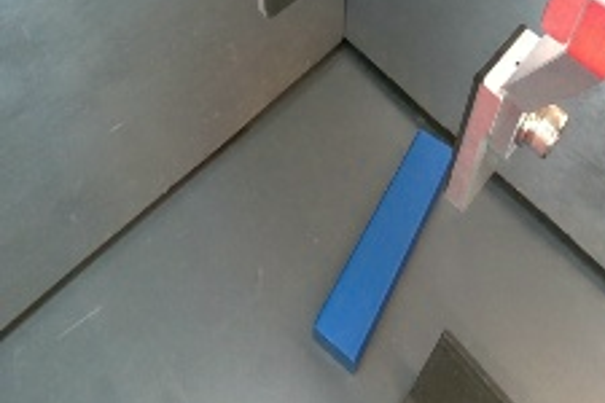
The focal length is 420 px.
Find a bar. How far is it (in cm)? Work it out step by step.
Position in the image: (383, 248)
Opposite edges: (361, 238), (407, 259)
Size in pixels = √((407 - 361)² + (259 - 238)²) = 51 px
True size ≈ 3.4 cm
Distance = focal length · true size / size in pixels = 420 · 3.4 / 51 = 28.0 cm
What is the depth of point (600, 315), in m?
0.293
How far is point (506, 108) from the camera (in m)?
0.107
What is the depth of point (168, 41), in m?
0.323
